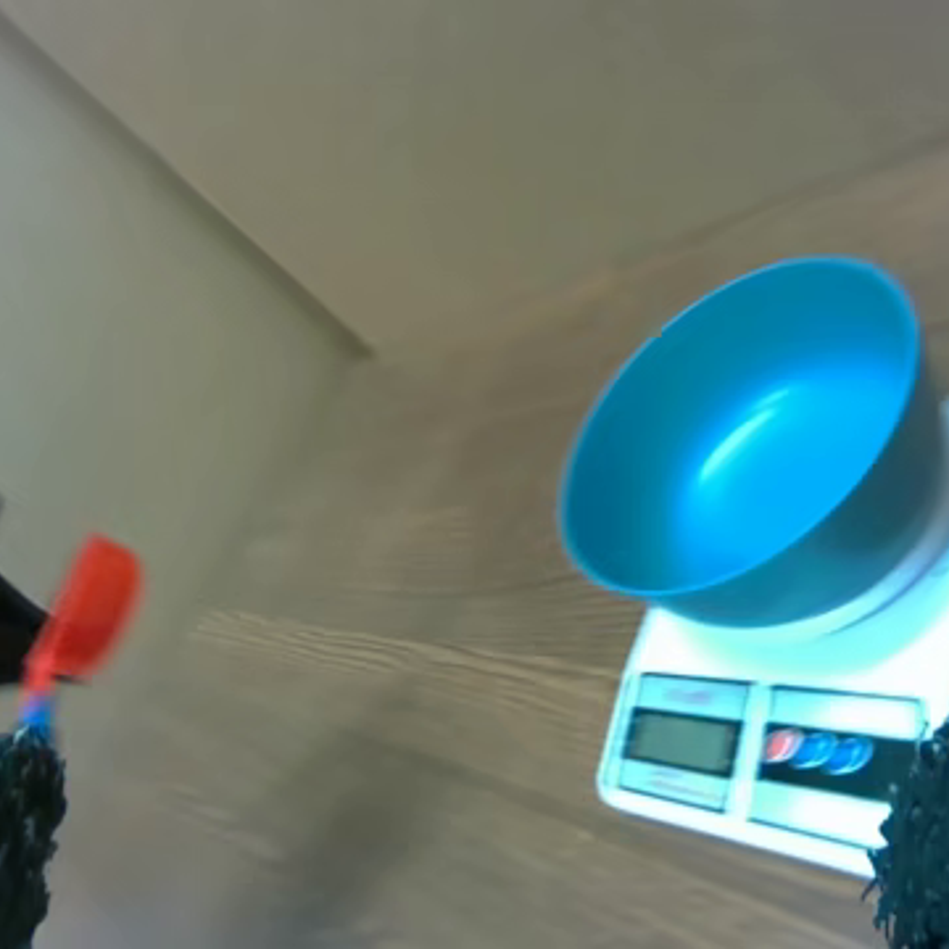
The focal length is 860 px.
A straight line from the white scale near x=771, y=720 to the blue bowl near x=752, y=473 would be 11.9 centimeters long.
The estimated width of the blue bowl near x=752, y=473 is 16.3 centimeters.
Between the white scale near x=771, y=720 and the blue bowl near x=752, y=473, the object deeper in the scene is the blue bowl.
